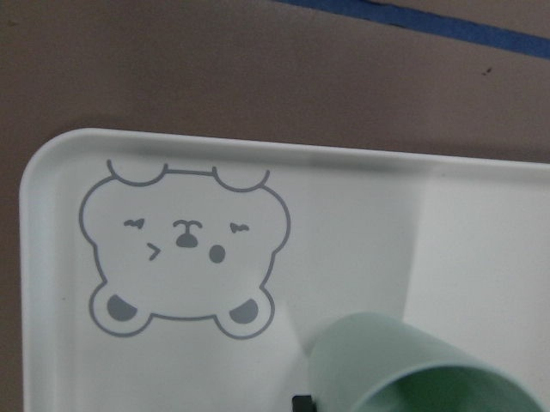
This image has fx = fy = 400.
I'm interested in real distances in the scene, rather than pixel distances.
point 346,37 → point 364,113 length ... 3.8 centimeters
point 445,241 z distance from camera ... 21.3 centimeters
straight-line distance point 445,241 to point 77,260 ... 18.8 centimeters
